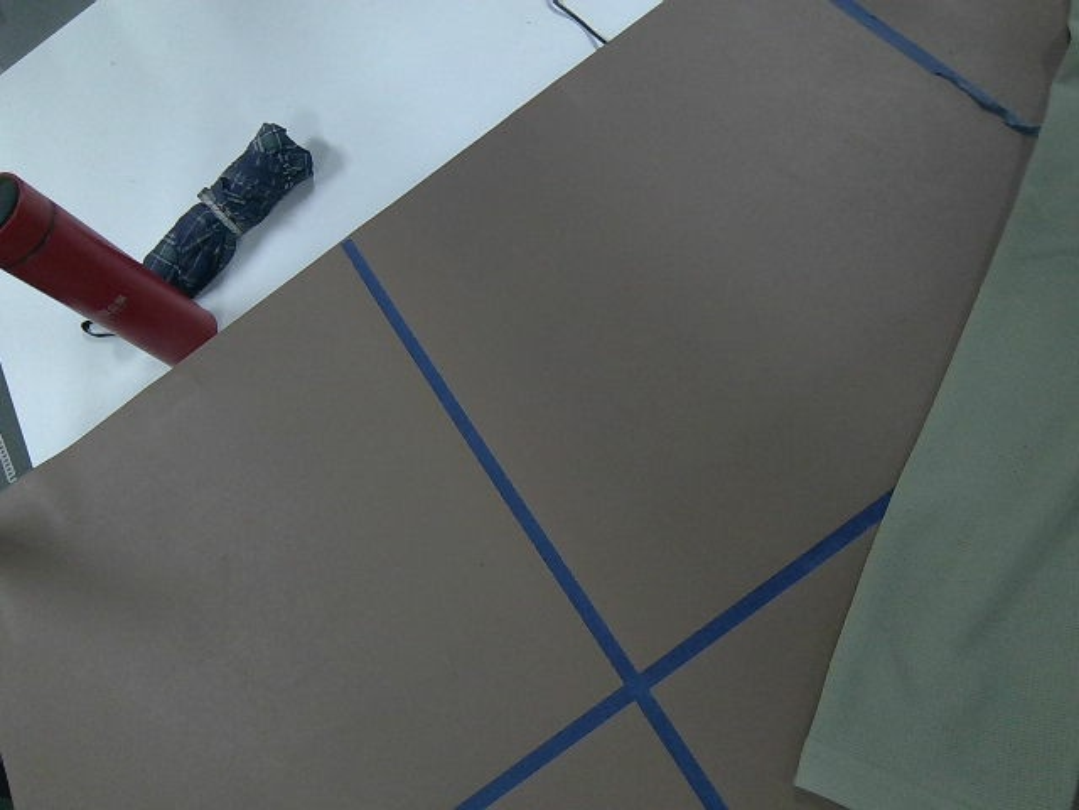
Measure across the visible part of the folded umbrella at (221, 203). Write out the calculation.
Physical size ≈ 6.3 cm
Endpoints: (204, 187), (250, 229)
Size in pixels = sqrt((250 - 204)^2 + (229 - 187)^2) = 62 px
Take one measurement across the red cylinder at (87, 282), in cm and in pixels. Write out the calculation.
Physical size ≈ 6.4 cm
Endpoints: (70, 308), (114, 246)
Size in pixels = sqrt((114 - 70)^2 + (308 - 246)^2) = 76 px
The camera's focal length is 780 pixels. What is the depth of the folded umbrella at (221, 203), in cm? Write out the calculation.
Distance = focal length * physical size / size in pixels = 780 * 6.3 / 62 = 79.3 cm
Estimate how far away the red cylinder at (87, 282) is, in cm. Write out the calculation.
Distance = focal length * physical size / size in pixels = 780 * 6.4 / 76 = 65.7 cm
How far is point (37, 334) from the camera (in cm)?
84.6
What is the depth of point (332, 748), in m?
0.481
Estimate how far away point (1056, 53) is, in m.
0.509
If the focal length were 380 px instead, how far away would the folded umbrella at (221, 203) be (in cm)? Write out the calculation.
Distance = focal length * physical size / size in pixels = 380 * 6.3 / 62 = 38.6 cm
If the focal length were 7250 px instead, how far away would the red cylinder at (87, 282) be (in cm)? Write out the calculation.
Distance = focal length * physical size / size in pixels = 7250 * 6.4 / 76 = 610.5 cm
